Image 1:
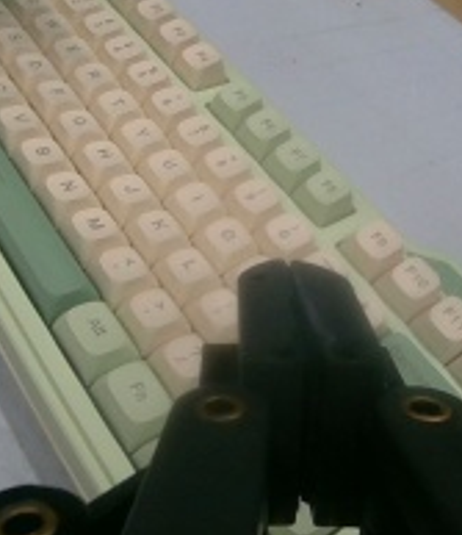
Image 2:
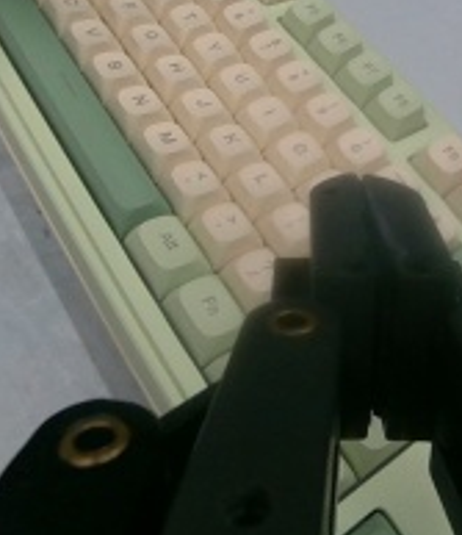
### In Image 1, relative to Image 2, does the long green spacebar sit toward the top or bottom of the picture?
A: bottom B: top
A

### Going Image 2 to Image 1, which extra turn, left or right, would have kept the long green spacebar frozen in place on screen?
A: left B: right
A

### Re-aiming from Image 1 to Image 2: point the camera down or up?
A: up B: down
B

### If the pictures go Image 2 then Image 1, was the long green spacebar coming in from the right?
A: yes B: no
A

